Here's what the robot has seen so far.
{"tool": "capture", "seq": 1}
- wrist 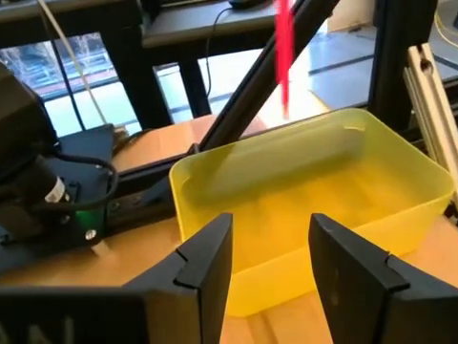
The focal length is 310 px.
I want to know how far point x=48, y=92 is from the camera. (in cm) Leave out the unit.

275.8

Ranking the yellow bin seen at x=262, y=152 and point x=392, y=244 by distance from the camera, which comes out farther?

yellow bin seen at x=262, y=152

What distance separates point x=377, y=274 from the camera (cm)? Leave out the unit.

6.2

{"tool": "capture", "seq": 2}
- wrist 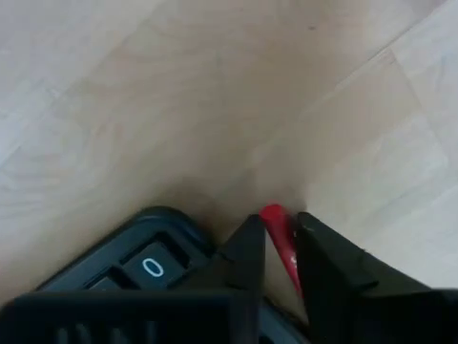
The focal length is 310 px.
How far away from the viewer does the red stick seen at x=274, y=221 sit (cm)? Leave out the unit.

9.3

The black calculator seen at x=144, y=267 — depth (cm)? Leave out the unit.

9.4

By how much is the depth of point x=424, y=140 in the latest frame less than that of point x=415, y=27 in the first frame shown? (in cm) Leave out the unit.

16.5

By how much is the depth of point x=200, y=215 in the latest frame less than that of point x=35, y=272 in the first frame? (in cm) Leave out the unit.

19.4

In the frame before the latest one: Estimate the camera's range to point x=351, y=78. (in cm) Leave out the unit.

221.4

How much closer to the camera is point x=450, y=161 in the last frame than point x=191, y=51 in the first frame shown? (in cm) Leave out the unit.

49.4

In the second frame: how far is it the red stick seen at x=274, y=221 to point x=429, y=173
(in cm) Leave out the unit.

5.0

